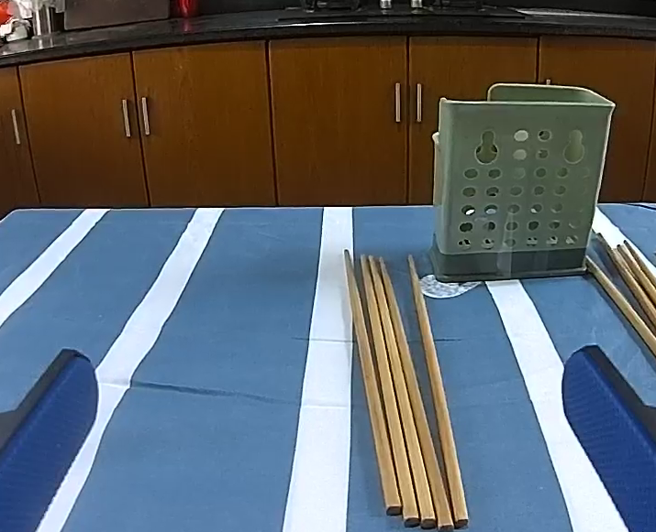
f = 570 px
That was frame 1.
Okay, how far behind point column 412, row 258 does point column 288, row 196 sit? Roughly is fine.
1.2 m.
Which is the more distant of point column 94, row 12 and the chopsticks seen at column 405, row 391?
Point column 94, row 12.
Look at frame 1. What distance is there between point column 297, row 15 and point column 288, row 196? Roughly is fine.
0.6 m.
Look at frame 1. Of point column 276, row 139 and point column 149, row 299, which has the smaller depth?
Point column 149, row 299.
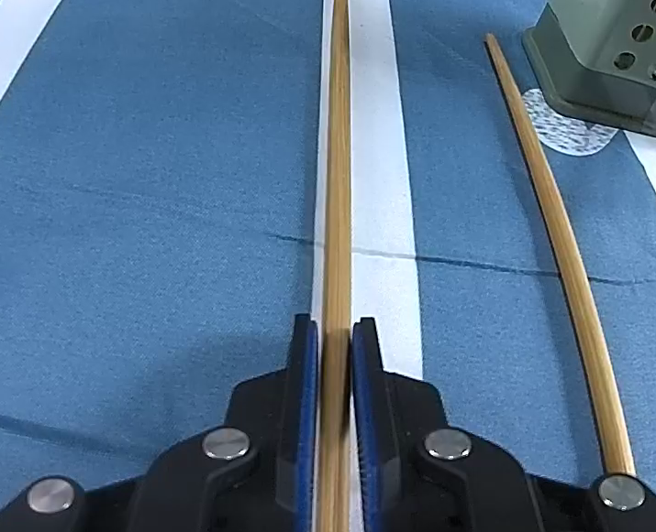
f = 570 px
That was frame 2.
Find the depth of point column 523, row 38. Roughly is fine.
0.2 m.
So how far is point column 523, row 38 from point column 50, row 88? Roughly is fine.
0.2 m.
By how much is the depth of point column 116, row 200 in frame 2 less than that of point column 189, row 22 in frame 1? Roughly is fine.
1.5 m.
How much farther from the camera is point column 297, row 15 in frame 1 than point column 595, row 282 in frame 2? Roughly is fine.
1.4 m.
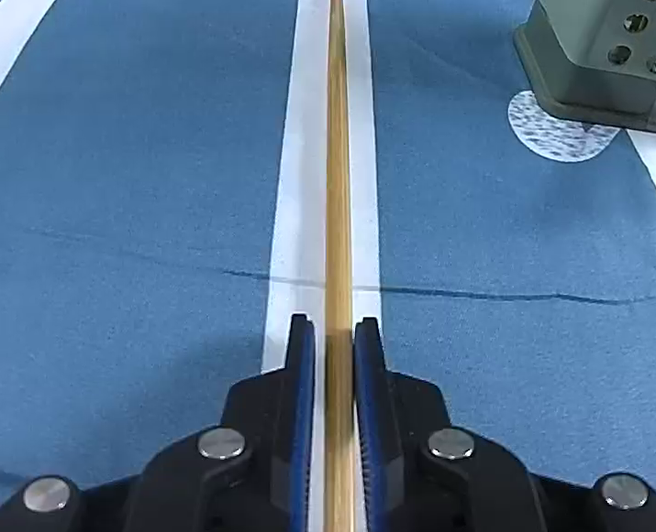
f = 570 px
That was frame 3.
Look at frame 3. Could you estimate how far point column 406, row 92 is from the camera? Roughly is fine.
0.2 m.
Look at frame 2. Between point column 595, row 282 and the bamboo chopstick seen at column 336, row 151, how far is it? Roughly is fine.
0.1 m.
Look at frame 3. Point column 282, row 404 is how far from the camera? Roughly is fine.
0.1 m.
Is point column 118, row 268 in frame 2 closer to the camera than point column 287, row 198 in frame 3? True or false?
True.
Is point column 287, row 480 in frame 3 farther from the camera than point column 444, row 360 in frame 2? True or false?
False.
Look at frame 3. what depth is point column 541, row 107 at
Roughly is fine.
0.2 m.
